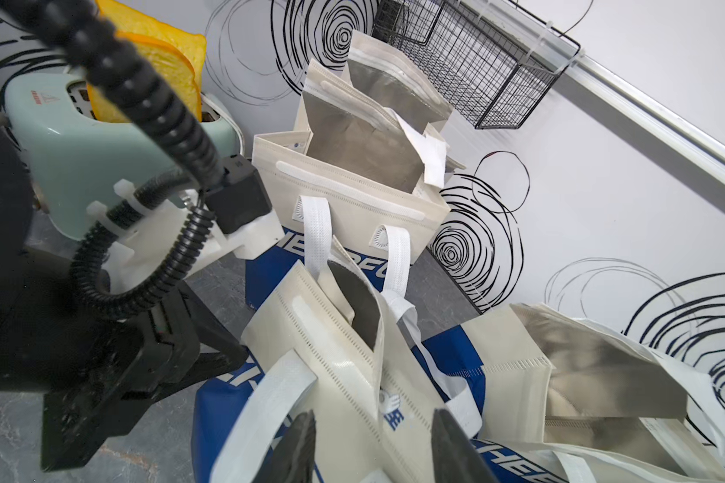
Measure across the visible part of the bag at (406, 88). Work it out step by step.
Real size ≈ 17.4 cm
Edges: (349, 49), (448, 118)
Size in pixels = √((448 - 349)² + (118 - 49)²) = 121 px
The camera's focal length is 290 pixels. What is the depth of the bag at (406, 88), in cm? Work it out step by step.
Depth = focal length × real size / size in pixels = 290 × 17.4 / 121 = 41.7 cm
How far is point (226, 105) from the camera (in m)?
0.597
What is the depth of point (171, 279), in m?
0.120
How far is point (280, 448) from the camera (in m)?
0.075
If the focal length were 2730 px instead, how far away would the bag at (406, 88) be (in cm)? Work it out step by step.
Depth = focal length × real size / size in pixels = 2730 × 17.4 / 121 = 392.6 cm
